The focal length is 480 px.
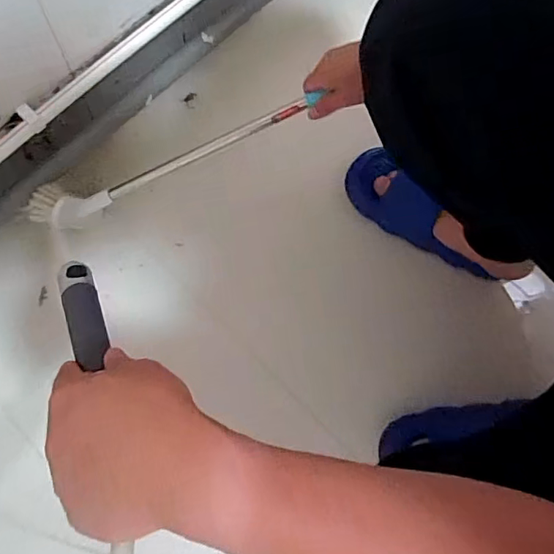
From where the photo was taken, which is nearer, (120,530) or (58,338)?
(120,530)

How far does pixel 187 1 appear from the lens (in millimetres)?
621

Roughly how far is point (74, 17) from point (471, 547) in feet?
2.354

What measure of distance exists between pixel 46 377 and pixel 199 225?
32.3 cm

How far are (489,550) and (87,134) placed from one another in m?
0.630

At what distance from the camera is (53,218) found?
2.011 feet

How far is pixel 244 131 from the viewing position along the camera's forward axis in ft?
2.078

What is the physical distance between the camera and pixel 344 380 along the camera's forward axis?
0.739m

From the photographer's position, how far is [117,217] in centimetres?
72.3

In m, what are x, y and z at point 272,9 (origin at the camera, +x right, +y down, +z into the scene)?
(-0.007, -0.451, 0.773)

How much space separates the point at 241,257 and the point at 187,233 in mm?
96

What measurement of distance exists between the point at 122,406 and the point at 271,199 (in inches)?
22.03

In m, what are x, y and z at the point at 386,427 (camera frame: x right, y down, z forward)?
(0.146, 0.203, 0.705)

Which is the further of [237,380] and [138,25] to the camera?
[237,380]

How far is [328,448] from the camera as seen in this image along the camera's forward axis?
2.260ft

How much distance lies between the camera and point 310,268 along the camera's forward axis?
0.787 meters

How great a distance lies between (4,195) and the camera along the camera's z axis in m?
0.632

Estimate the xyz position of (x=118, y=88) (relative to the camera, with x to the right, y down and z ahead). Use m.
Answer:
(-0.243, -0.288, 0.690)

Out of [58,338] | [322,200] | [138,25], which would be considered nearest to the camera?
[138,25]

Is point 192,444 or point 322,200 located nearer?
point 192,444

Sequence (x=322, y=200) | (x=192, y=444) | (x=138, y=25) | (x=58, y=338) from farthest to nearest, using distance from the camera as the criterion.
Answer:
(x=322, y=200) → (x=58, y=338) → (x=138, y=25) → (x=192, y=444)

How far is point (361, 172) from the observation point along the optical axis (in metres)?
0.769

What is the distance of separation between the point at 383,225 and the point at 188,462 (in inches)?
23.93
